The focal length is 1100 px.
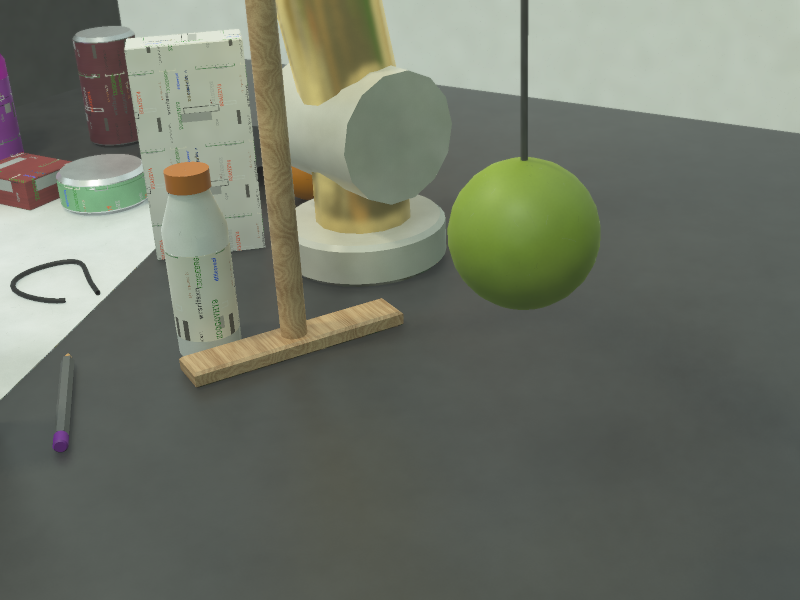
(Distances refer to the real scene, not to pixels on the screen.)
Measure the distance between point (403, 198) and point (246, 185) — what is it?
0.14 metres

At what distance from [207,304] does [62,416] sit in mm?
122

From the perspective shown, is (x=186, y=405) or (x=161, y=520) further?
(x=186, y=405)

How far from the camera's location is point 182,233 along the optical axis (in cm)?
72.9

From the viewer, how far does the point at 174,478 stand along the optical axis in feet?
2.11

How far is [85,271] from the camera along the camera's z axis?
908 mm

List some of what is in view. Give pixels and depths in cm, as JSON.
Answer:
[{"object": "can", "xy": [106, 85], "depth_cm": 119.2}, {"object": "box", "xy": [197, 124], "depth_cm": 88.8}]

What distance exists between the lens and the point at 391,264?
859 mm

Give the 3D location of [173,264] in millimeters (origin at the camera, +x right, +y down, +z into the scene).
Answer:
(-153, -24, 742)

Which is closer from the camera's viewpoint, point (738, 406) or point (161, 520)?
point (161, 520)

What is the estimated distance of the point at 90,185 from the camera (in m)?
1.02

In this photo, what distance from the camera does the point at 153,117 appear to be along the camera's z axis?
2.884ft

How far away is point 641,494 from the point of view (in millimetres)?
607

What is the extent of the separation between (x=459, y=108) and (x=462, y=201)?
2.791ft

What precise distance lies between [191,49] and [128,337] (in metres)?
0.23

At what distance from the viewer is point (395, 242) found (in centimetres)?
85.6

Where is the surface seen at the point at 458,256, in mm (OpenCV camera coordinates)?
(25, -19, 472)

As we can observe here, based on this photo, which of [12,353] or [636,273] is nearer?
[12,353]
